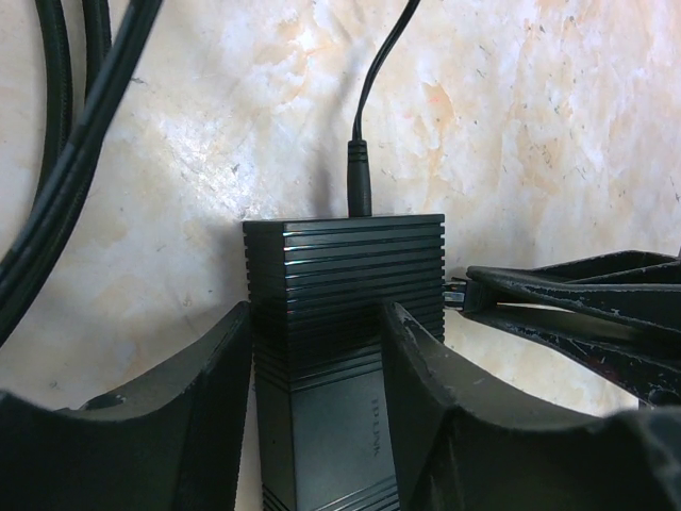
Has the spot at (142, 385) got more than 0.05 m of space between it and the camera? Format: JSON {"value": true}
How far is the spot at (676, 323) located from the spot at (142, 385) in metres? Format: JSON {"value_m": 0.163}
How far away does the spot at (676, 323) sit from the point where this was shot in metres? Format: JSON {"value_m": 0.154}
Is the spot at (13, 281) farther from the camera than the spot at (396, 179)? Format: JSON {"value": false}
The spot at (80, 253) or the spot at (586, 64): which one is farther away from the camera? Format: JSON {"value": "spot at (586, 64)"}
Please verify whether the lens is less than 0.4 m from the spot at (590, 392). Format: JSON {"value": true}
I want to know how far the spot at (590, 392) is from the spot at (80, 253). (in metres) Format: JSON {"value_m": 0.283}
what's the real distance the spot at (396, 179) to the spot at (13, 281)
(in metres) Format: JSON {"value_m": 0.135}
